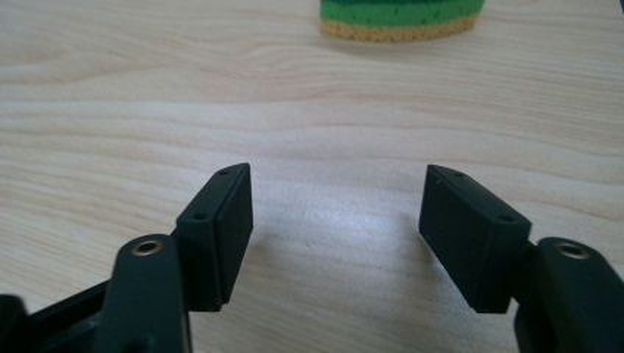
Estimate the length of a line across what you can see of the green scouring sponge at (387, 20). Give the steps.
Real size ≈ 7.6 cm
Endpoints: (321, 20), (474, 20)
Size in pixels = 474 − 321 = 153 px
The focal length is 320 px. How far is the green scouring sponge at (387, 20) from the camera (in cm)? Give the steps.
Depth = focal length × real size / size in pixels = 320 × 7.6 / 153 = 15.9 cm
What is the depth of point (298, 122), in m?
0.138
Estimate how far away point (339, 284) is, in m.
0.105
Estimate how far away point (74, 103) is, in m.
0.148
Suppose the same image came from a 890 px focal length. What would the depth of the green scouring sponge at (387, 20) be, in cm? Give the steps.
Depth = focal length × real size / size in pixels = 890 × 7.6 / 153 = 44.2 cm
